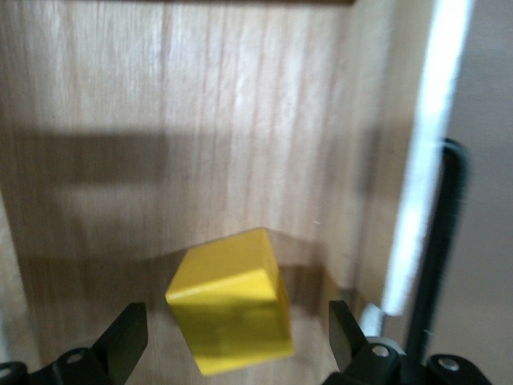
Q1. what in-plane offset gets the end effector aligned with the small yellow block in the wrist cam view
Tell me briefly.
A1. Needs 0.4 centimetres left and 1.4 centimetres up to point at the small yellow block.

